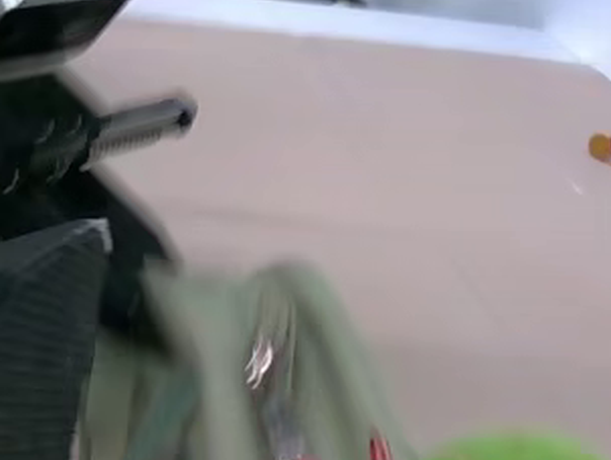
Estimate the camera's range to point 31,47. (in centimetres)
22.8 centimetres
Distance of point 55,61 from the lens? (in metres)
0.247 metres
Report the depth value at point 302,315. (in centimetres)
21.8 centimetres
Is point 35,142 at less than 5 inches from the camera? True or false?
false
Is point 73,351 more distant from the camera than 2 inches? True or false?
true
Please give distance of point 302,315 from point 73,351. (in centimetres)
13.1 centimetres
